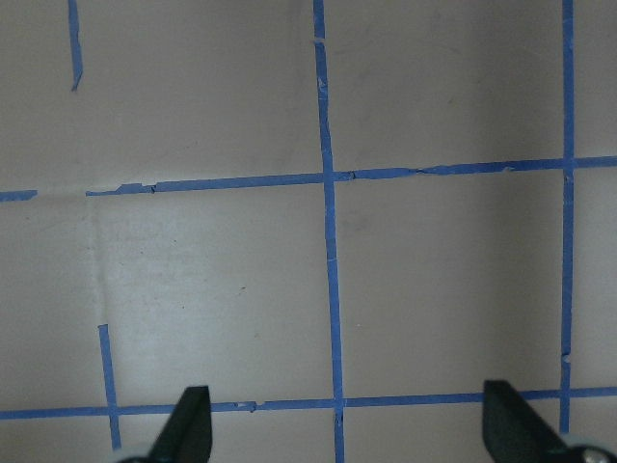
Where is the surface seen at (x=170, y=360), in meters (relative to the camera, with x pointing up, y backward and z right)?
(-0.138, -0.481, -0.151)

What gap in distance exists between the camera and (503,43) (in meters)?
0.433

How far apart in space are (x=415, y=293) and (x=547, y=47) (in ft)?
0.893

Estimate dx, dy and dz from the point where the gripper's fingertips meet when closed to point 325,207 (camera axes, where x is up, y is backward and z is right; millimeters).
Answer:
(82, -297, 3)

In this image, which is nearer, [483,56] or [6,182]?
[483,56]

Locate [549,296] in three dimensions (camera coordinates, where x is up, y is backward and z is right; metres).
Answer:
(-0.067, -0.460, 0.246)

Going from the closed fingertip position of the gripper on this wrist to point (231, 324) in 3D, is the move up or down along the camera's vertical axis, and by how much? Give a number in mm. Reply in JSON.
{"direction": "down", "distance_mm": 41}

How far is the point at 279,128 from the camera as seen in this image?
1.473ft

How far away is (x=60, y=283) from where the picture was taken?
0.475 meters

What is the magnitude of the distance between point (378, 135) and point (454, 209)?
107 millimetres

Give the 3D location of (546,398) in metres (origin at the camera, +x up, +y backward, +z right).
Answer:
(-0.177, -0.473, 0.250)

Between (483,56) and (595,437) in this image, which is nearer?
(483,56)

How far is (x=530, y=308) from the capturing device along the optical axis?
462 mm

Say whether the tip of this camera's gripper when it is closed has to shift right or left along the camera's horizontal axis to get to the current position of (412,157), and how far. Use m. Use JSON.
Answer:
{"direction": "right", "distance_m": 0.090}

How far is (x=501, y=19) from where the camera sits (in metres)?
0.430

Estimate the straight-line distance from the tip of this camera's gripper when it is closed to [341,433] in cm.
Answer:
36.4

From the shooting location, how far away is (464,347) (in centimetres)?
47.0

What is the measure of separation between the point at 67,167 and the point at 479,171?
41.8 centimetres

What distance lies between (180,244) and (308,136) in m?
0.173

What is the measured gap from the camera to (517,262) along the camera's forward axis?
0.457 meters

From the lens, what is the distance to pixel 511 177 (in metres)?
0.448

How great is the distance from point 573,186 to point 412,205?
161 mm

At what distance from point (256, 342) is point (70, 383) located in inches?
8.29

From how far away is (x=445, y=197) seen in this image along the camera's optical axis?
452mm
